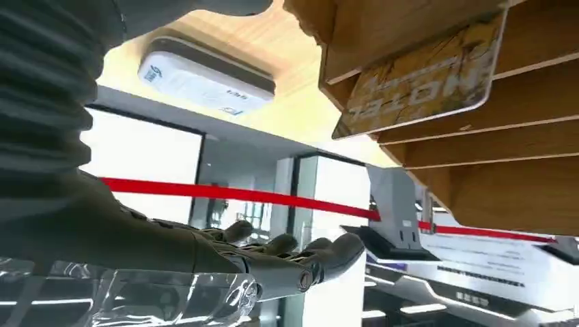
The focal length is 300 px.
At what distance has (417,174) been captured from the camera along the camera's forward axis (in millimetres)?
181

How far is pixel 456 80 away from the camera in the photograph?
8.1 centimetres

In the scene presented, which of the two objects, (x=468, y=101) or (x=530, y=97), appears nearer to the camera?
(x=468, y=101)

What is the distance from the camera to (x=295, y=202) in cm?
133.0

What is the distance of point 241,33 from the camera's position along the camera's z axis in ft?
0.822

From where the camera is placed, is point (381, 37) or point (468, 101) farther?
point (381, 37)

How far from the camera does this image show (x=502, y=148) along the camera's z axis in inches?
5.33

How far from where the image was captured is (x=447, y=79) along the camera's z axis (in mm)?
84

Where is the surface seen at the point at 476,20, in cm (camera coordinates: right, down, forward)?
(5.7, -4.4, 8.8)

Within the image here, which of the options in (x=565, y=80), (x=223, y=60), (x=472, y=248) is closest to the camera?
(x=565, y=80)

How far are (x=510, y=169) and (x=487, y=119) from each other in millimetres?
77

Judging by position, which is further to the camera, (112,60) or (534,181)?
(112,60)

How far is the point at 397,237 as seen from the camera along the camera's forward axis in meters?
1.398

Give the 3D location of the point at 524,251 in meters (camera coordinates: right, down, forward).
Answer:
(4.055, 1.484, 5.068)

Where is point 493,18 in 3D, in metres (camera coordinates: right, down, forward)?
(0.059, -0.043, 0.085)

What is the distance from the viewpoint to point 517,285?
16.520 ft

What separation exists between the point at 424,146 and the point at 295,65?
168 millimetres

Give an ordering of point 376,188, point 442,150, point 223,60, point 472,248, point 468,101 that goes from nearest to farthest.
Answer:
point 468,101, point 442,150, point 223,60, point 376,188, point 472,248

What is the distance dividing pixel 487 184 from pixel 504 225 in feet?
0.087

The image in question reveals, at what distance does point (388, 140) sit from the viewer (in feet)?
0.523

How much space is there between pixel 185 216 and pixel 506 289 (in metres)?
5.547

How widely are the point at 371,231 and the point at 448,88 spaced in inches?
58.58

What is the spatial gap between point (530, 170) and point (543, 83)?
0.080m
